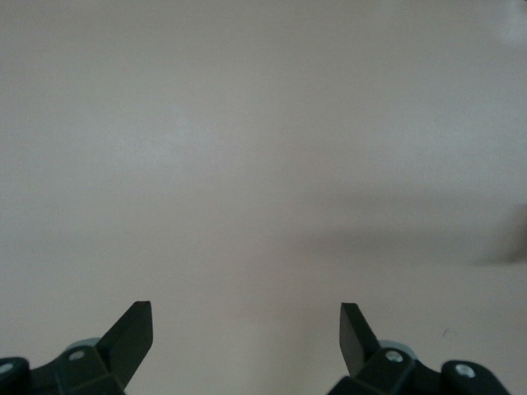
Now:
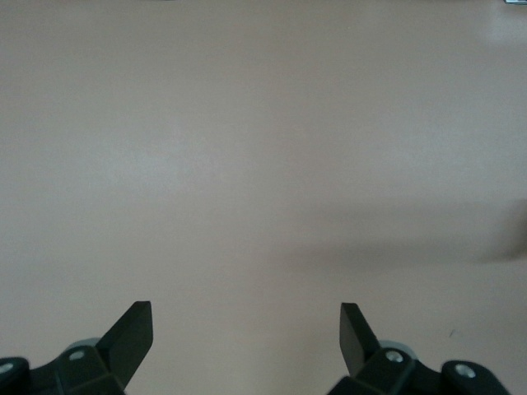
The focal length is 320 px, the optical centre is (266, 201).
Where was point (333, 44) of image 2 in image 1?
[344, 39]
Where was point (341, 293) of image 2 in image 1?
[340, 286]
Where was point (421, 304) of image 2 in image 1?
[417, 302]
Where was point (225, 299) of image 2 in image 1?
[224, 289]
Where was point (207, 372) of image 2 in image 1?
[204, 358]
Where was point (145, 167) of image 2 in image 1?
[149, 157]
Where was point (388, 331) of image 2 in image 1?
[383, 327]
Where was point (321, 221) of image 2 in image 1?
[322, 218]
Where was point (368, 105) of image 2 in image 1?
[376, 103]
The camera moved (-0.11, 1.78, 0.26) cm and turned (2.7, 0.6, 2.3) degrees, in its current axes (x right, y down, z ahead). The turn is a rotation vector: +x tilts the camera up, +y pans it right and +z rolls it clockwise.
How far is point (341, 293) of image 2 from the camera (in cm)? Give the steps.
Match in image 1: (340, 286)
Lens distortion: small
With the camera's turn undone = (340, 286) rotated by (-2.7, -0.6, -2.3) degrees = (341, 299)
Shift in y = 299 - 293 = 6 px, too small to triangulate
Estimated depth: about 63.6 cm
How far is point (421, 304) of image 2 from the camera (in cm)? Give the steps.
Match in image 1: (417, 302)
Lens distortion: small
With the camera's turn undone = (417, 302) rotated by (-2.7, -0.6, -2.3) degrees = (420, 312)
Shift in y = 312 - 304 = 8 px, too small to triangulate
Estimated depth: about 63.9 cm
